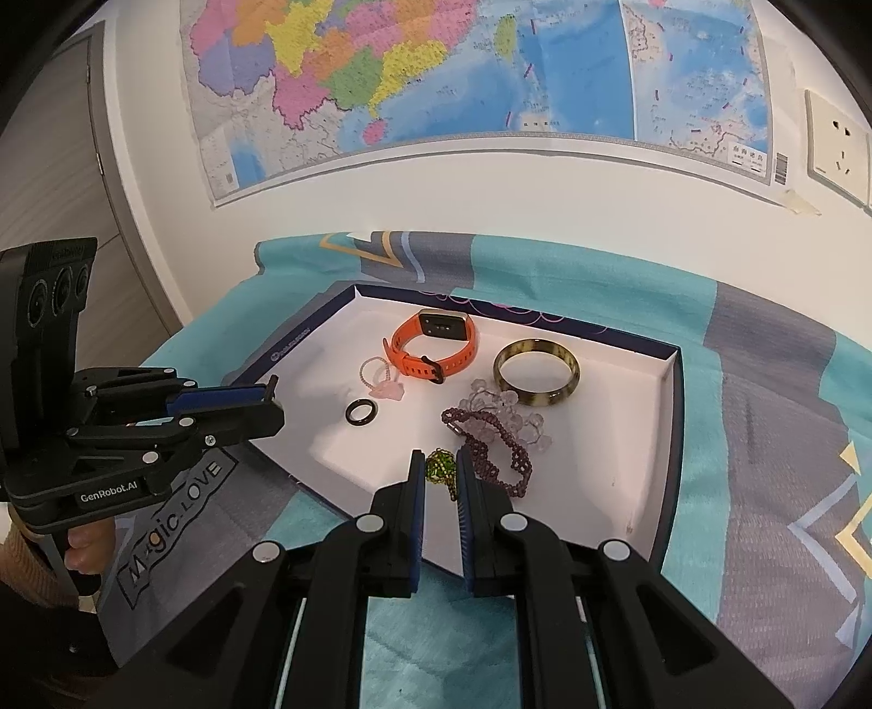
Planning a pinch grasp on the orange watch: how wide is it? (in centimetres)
6.9 cm.
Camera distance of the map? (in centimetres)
30.8 cm.
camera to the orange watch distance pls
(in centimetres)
27.1 cm.
